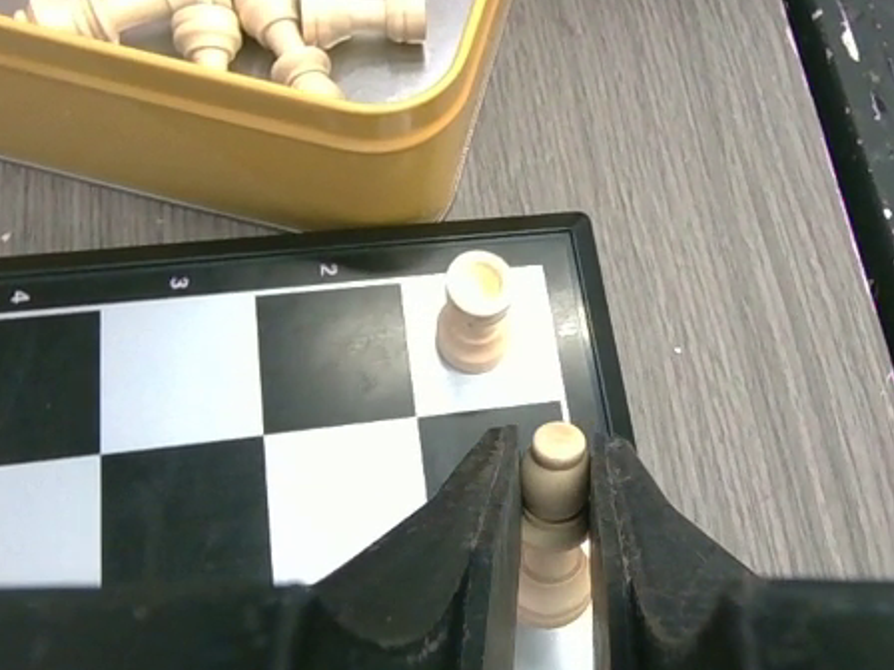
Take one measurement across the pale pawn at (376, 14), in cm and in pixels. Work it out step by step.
True span ≈ 3.0 cm
Edges: (300, 14), (424, 14)
Apparent span = 424 - 300 = 124 px
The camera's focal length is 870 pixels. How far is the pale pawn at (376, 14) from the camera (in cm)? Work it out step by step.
Depth = focal length * true span / apparent span = 870 * 3.0 / 124 = 21.0 cm
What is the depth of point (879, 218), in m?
0.243
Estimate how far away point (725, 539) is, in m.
0.205
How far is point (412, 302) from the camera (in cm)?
19.4
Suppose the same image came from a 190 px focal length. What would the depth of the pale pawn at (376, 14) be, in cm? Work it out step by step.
Depth = focal length * true span / apparent span = 190 * 3.0 / 124 = 4.6 cm
